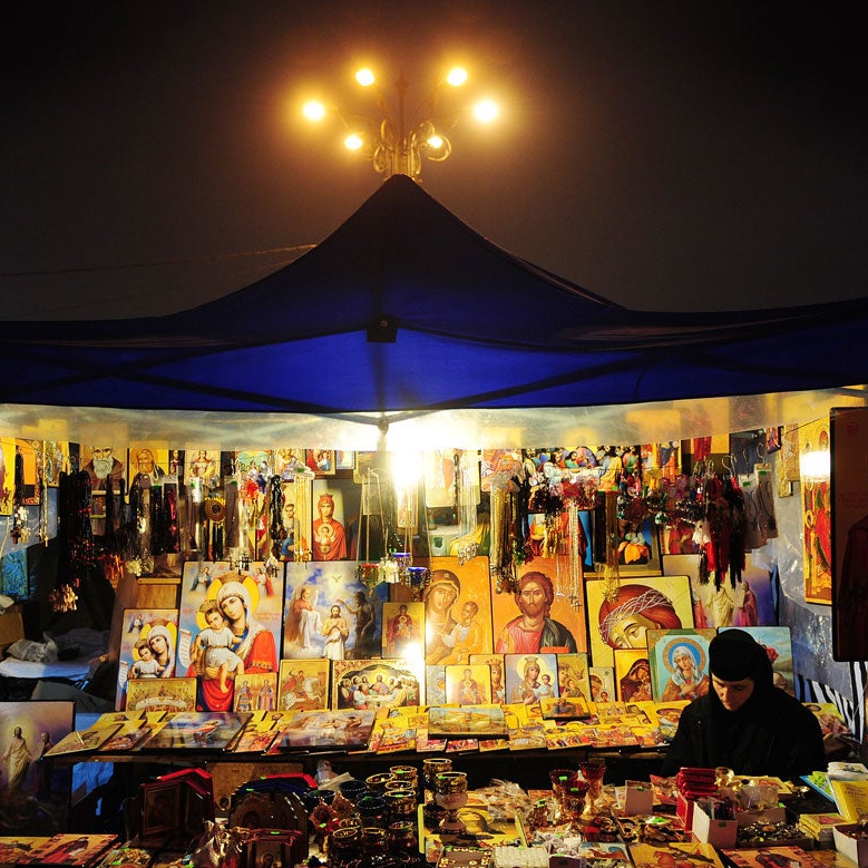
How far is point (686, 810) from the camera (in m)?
2.663
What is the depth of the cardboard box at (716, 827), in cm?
249.8
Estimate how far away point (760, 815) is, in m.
2.654
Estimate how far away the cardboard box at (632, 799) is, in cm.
273.2
